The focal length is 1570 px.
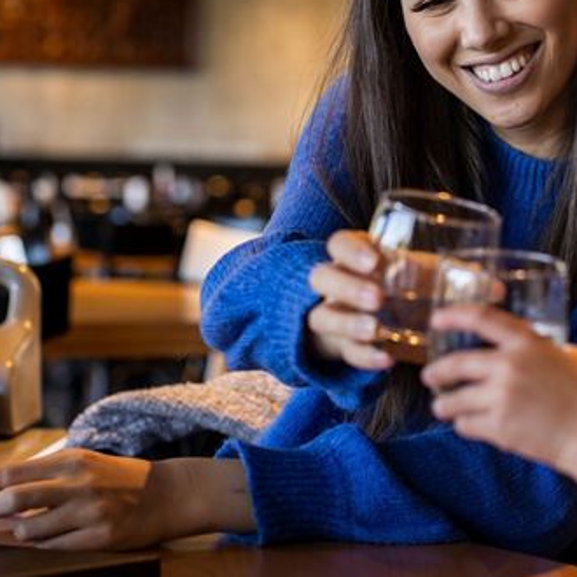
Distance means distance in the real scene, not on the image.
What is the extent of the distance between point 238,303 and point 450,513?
0.29 metres

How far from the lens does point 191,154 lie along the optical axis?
16175mm

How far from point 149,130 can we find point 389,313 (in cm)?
1515

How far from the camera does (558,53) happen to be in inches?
63.5

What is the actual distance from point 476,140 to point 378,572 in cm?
58

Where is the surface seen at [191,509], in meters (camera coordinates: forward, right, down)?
(1.44, -0.09, 0.20)

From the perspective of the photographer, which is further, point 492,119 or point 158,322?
point 158,322

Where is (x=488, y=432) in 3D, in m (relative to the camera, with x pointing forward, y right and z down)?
(0.99, 0.13, 0.09)

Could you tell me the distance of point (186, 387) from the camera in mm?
1752

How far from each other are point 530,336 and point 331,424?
2.33ft

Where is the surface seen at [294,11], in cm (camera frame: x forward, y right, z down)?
(1608, 6, -284)

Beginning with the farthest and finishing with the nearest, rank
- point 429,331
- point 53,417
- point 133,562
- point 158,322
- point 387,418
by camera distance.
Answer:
point 53,417 → point 158,322 → point 387,418 → point 133,562 → point 429,331

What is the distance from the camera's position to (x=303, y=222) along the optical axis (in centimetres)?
170

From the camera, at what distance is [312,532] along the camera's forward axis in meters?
1.47

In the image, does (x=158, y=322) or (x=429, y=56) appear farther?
(x=158, y=322)

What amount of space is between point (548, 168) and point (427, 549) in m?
0.47

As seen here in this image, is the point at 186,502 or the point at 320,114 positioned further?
the point at 320,114

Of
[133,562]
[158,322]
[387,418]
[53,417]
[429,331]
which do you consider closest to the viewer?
[429,331]

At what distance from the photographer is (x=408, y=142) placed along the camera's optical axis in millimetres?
1736

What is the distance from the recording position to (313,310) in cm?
134

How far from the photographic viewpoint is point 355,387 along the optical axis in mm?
1419

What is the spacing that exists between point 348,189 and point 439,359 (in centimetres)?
73

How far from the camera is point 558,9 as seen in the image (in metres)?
1.60
